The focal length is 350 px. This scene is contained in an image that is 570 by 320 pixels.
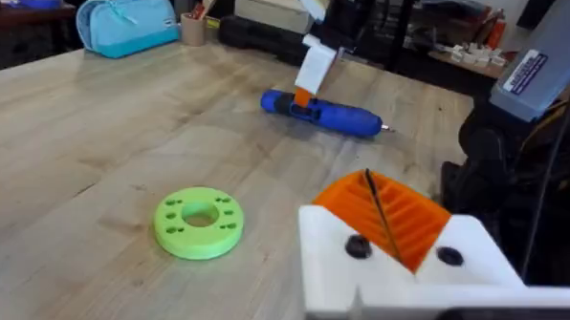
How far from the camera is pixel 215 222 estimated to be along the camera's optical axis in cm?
34.5

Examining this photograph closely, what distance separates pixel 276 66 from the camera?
764mm

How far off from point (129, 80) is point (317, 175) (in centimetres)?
36.5

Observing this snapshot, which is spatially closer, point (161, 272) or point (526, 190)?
point (161, 272)

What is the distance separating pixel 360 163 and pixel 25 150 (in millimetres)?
426

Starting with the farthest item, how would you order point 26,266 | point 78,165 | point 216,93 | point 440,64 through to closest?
point 440,64 → point 216,93 → point 78,165 → point 26,266

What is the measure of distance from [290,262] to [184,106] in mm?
322

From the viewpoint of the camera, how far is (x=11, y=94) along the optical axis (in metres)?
0.490

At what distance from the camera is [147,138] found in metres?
0.466

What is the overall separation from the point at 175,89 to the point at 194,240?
349 millimetres

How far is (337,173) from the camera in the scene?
0.479 metres

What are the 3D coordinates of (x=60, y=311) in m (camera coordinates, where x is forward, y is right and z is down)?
(0.266, -0.173, 0.117)

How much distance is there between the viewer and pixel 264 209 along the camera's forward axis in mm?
397

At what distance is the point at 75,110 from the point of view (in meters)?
0.489

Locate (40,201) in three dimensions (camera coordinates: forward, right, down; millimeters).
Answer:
(349, -246, 41)

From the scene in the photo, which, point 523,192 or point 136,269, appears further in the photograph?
point 523,192

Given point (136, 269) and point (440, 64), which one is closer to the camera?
point (136, 269)

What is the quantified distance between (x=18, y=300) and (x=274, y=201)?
0.248 meters

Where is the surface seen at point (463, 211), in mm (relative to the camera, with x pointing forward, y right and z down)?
(442, 226, 65)

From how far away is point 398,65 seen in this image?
5.237 ft

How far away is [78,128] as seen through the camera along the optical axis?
45.6 cm

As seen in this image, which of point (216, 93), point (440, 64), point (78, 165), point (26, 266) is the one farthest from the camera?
point (440, 64)

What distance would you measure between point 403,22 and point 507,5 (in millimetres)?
959
